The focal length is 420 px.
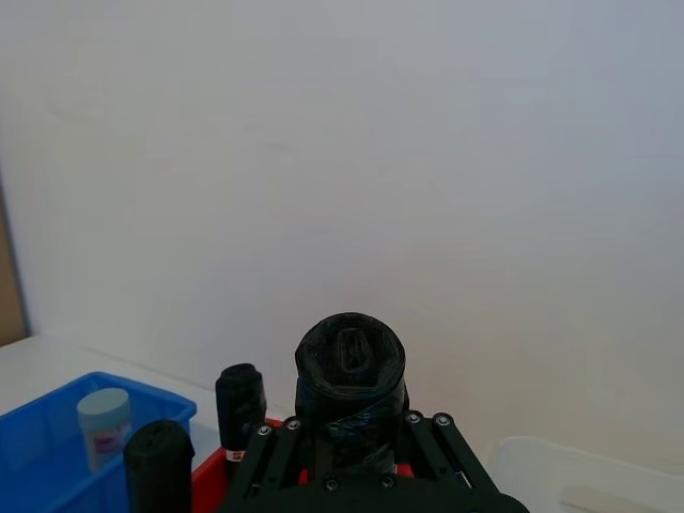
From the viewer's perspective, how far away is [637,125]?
0.319 meters

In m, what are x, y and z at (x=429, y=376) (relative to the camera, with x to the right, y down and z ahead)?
(0.096, 0.129, 0.454)

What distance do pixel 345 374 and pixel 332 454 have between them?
0.027 meters

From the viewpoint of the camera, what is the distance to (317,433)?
139 millimetres

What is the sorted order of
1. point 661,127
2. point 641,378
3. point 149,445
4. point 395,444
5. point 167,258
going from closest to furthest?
point 395,444 < point 149,445 < point 661,127 < point 641,378 < point 167,258

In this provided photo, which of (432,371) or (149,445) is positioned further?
(432,371)

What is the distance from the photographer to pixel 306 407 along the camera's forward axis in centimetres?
13.9

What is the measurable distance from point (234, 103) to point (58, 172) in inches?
14.37

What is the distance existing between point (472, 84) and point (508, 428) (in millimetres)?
336

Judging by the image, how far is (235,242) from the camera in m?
0.527

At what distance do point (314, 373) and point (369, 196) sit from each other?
31.6 centimetres

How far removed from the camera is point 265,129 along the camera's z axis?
470 millimetres

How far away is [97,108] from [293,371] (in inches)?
17.77

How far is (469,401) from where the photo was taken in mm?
440

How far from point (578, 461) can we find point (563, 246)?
0.569 feet

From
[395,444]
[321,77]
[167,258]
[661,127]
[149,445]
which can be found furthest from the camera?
[167,258]

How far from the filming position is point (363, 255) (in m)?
0.453

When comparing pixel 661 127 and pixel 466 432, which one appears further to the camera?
pixel 466 432

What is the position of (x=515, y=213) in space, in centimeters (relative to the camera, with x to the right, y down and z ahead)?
(15.6, -3.9, 37.5)

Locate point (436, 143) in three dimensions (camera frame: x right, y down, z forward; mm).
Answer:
(89, -105, 391)

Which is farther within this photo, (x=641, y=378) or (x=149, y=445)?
(x=641, y=378)

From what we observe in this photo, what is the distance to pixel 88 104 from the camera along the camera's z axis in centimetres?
58.7

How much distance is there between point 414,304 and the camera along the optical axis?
0.440 m
